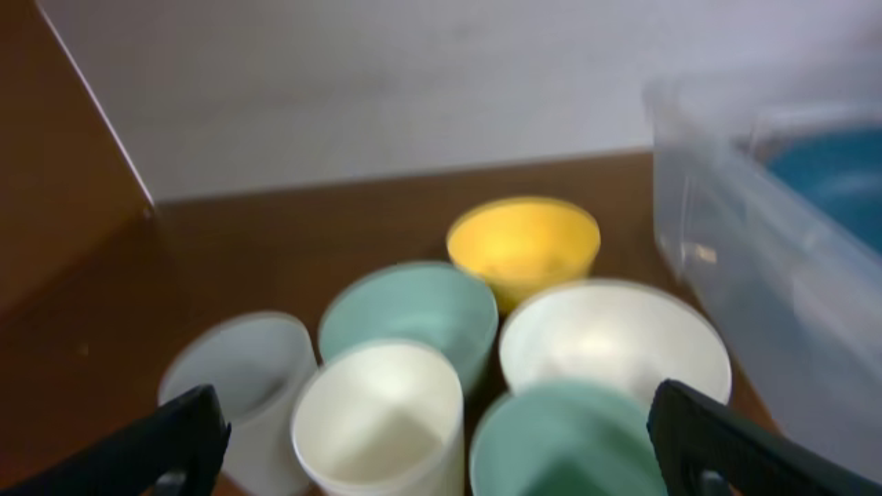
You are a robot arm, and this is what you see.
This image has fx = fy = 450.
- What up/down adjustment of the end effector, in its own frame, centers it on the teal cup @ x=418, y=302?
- 0.120 meters down
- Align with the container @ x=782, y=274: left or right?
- right
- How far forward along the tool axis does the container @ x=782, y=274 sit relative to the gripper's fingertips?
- 0.111 meters
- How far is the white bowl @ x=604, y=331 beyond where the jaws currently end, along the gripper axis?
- 0.174 meters
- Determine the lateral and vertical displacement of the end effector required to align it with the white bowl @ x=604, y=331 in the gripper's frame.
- 0.109 meters to the right, then 0.109 meters down
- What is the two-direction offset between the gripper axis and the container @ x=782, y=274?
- 0.160 meters to the right, then 0.030 meters down
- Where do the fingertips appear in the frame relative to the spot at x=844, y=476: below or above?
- above
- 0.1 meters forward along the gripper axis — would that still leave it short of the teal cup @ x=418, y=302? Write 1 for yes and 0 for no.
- 1
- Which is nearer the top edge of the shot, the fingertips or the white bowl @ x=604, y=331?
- the white bowl @ x=604, y=331
